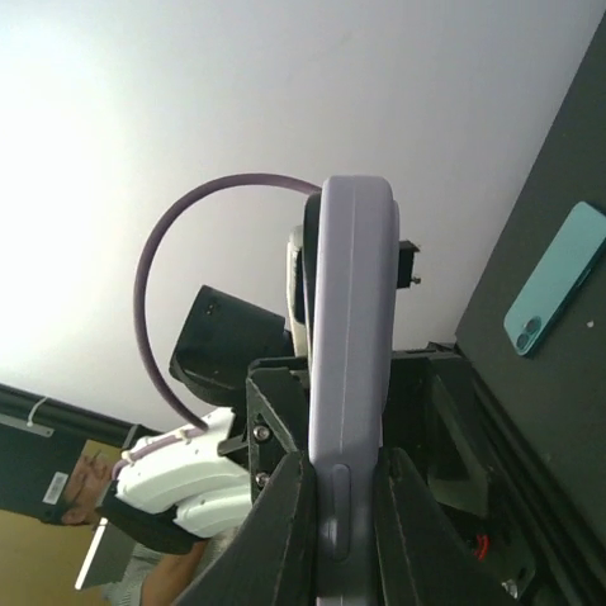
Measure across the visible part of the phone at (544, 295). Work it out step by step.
Physical span: about 14.6 cm
Opposite edges: (512, 345), (600, 211)
Apparent span = sqrt((600 - 512)^2 + (345 - 211)^2) = 160 px
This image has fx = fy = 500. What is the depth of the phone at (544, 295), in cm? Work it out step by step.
Distance from the camera = focal length * physical span / apparent span = 500 * 14.6 / 160 = 45.6 cm
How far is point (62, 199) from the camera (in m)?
0.64
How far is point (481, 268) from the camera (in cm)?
70.4
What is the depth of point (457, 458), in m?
0.19
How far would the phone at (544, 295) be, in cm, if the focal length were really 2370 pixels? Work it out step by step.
Distance from the camera = focal length * physical span / apparent span = 2370 * 14.6 / 160 = 216.3 cm
